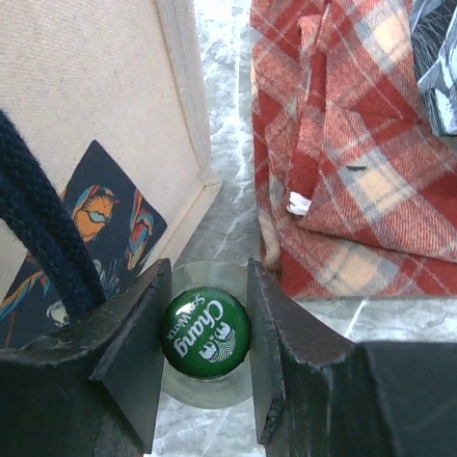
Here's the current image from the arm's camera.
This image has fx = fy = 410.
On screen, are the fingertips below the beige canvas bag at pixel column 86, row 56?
Yes.
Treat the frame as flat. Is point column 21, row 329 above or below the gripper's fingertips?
Below.
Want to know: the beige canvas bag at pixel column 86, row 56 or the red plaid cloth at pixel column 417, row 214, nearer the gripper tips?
The beige canvas bag.
